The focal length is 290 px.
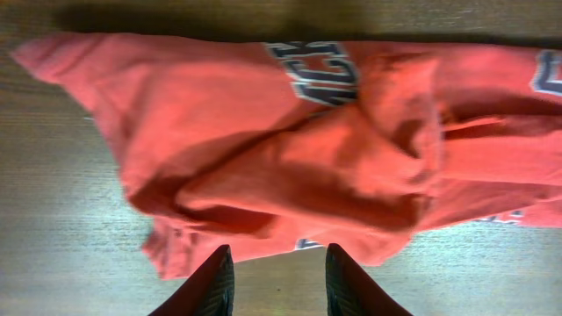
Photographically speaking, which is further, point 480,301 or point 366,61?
point 480,301

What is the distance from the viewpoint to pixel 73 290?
28.9 cm

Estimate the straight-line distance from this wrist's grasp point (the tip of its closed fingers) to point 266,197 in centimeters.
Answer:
8.0

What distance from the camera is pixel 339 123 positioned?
0.168 meters

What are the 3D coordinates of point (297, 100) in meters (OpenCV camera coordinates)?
(0.009, -0.034, 0.169)

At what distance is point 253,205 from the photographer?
17.5cm

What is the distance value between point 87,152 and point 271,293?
21.5 cm

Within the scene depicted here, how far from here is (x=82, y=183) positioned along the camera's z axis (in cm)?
23.4

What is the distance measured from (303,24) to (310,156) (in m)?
0.086

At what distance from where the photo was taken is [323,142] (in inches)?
6.70

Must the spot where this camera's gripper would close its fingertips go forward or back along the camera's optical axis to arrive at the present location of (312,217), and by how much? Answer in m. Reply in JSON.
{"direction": "forward", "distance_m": 0.079}

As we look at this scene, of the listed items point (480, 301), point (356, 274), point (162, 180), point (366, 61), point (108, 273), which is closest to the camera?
point (356, 274)

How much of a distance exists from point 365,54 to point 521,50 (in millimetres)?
103

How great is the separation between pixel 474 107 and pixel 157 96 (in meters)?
0.201

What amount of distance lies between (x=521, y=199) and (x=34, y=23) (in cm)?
36.1

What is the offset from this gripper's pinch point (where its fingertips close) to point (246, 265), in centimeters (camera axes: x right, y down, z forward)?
(-3.3, 7.0, 18.0)

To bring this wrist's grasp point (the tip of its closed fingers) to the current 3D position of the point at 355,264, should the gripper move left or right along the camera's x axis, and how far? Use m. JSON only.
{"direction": "right", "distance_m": 0.021}

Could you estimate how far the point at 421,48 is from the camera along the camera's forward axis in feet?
0.583

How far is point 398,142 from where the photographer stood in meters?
0.163

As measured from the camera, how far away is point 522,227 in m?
0.258

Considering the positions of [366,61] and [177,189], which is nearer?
[366,61]

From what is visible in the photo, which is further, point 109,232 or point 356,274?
point 109,232

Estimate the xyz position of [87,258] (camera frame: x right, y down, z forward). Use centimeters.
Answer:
(-18.6, 9.6, 27.0)

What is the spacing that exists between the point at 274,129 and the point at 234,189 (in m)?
0.044

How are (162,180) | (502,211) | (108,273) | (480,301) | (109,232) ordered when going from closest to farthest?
(162,180) < (502,211) < (109,232) < (108,273) < (480,301)

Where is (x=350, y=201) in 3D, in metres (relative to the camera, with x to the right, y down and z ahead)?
(0.042, 0.026, 0.175)

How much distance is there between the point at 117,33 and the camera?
162 millimetres
